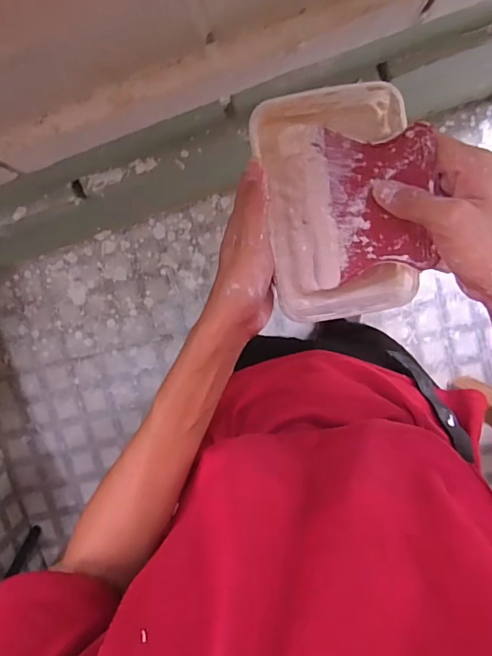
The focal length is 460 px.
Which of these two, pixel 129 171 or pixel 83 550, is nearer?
pixel 83 550

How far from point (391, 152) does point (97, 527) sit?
1.170ft

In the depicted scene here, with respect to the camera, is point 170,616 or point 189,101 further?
point 189,101

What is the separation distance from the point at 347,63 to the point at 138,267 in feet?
3.021

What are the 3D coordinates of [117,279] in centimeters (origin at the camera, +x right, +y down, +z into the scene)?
(-41.6, -15.8, 148.3)

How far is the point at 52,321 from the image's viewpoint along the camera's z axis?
149.3 cm

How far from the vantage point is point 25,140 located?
2.059ft

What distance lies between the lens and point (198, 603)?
231mm

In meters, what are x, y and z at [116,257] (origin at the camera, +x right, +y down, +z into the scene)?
(-0.416, -0.224, 1.470)

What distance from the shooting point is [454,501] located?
31.6 cm

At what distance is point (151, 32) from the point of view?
0.497 metres

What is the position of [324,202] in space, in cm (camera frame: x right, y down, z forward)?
(6.0, -9.6, 35.1)

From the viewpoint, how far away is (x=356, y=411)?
427 mm

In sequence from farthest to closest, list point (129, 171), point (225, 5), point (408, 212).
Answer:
point (129, 171) > point (225, 5) > point (408, 212)

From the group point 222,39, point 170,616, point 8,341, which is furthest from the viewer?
point 8,341

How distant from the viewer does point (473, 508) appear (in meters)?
0.317

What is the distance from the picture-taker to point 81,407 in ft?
5.037

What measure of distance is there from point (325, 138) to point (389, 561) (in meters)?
0.277

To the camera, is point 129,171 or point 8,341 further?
point 8,341

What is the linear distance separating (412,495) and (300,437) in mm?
103

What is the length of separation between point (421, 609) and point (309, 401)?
0.236 metres

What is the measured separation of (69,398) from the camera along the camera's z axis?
5.026ft

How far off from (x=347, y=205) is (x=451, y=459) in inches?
8.60
